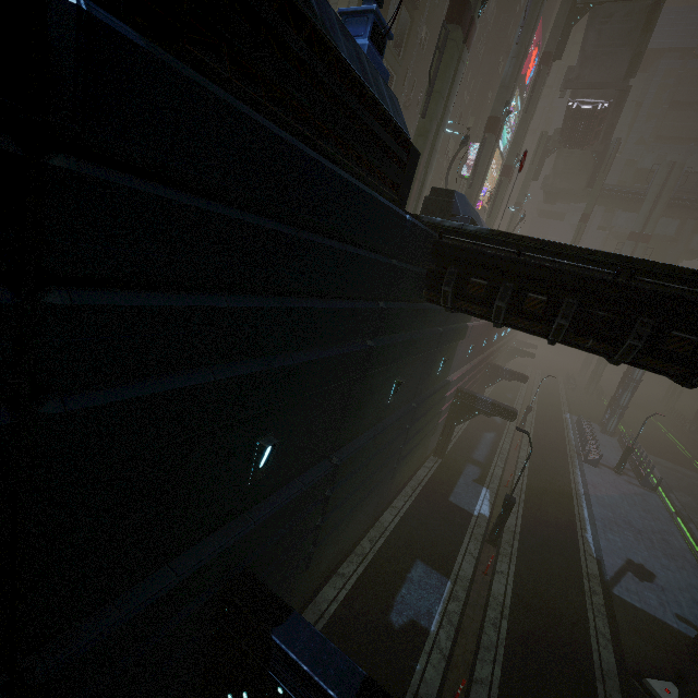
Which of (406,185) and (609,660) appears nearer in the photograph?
(406,185)

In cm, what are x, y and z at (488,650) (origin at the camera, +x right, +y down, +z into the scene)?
(453, 982, 1136)

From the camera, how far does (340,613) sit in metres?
11.2

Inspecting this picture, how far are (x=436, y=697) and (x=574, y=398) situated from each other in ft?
163

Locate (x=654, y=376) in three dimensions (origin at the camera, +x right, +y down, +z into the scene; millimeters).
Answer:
(69796, 6345, 79625)

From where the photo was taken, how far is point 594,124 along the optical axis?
3638cm

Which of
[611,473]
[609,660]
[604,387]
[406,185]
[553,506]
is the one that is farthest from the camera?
[604,387]

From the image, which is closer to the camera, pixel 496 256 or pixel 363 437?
pixel 496 256

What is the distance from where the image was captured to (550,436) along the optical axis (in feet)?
105

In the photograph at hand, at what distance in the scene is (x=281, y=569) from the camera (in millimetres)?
8070

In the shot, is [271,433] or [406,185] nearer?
[271,433]

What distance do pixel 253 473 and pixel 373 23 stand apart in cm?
815

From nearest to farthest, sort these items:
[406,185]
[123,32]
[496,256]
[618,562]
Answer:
1. [123,32]
2. [406,185]
3. [496,256]
4. [618,562]

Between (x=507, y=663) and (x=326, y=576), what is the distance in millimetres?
6299

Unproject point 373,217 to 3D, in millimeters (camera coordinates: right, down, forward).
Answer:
(419, -2243, 5957)

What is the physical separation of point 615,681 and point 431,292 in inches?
562

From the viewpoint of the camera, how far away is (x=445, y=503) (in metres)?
18.3

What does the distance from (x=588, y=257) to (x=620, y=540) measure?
1976 cm

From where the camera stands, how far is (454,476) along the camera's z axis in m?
21.1

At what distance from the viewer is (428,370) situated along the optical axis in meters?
14.3

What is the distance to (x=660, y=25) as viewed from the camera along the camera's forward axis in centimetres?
5100

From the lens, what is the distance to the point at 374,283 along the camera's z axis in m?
6.87

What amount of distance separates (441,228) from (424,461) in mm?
16374
